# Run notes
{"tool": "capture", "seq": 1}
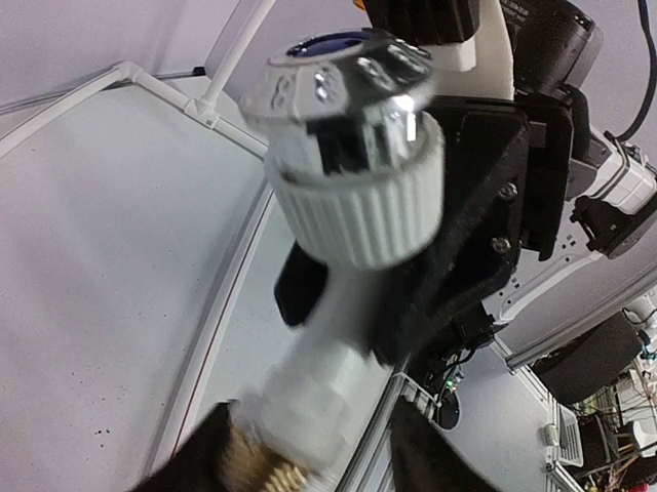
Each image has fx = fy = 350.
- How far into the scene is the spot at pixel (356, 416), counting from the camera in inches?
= 17.6
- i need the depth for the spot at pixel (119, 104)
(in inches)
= 20.7
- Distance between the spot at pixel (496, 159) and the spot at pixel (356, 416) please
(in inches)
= 17.7
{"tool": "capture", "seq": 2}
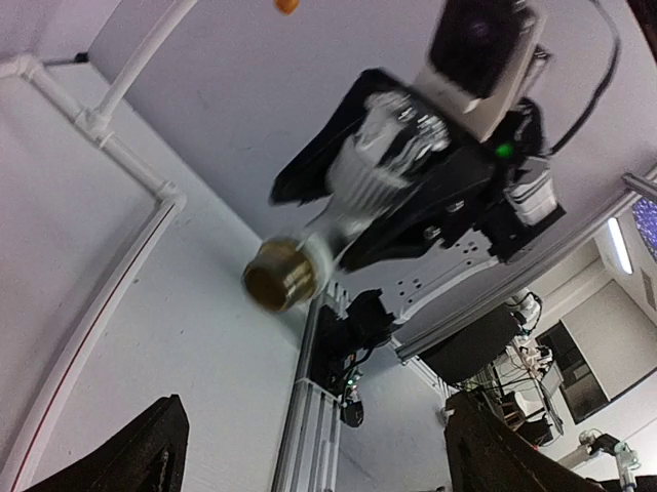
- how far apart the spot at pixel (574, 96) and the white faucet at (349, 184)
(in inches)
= 27.1
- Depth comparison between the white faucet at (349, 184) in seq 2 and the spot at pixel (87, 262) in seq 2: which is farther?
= spot at pixel (87, 262) in seq 2
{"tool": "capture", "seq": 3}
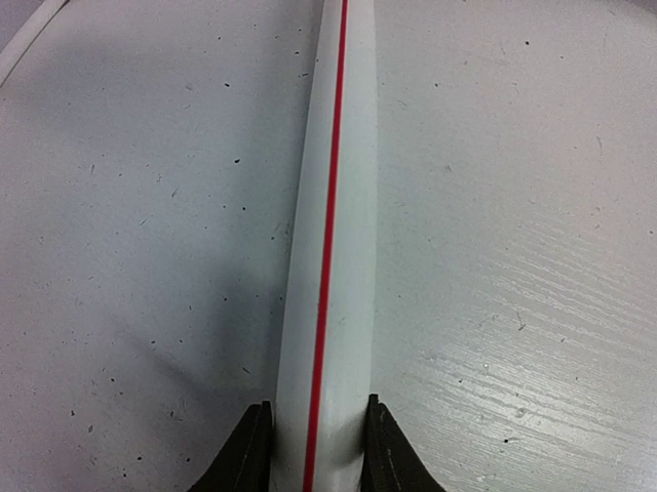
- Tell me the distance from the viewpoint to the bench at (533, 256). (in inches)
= 4.2
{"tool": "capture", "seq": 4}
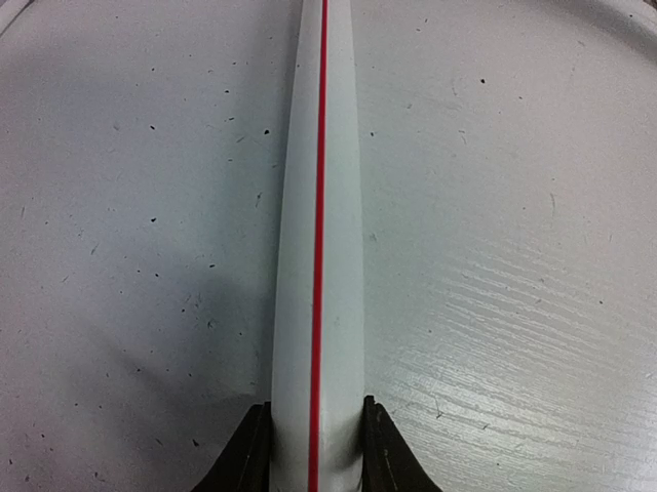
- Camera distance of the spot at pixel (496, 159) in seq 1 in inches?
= 3.4
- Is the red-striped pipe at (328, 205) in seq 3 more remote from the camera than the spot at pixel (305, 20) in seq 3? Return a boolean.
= False
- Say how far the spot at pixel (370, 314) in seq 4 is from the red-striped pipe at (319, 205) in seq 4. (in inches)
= 1.5
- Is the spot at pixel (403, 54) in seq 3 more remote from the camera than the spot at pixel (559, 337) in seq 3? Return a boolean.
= True
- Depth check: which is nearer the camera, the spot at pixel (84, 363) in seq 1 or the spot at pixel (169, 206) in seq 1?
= spot at pixel (84, 363) in seq 1
